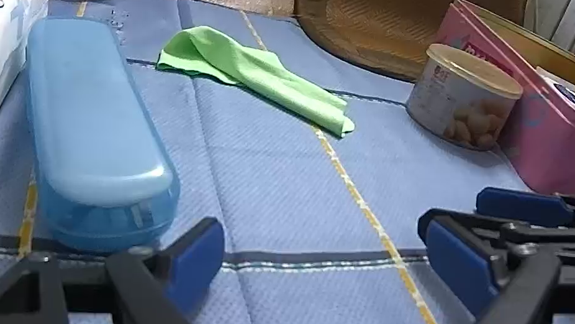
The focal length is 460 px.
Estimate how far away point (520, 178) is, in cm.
32.8
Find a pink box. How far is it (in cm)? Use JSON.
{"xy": [561, 152], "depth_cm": 30.0}
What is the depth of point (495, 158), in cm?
33.7
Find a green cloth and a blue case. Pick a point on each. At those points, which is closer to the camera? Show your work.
Green cloth: pixel (198, 51), depth ~ 30.0 cm
Blue case: pixel (108, 183), depth ~ 13.1 cm
Comparison: 13.1 < 30.0
Closer to the camera: blue case
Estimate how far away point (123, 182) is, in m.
0.134
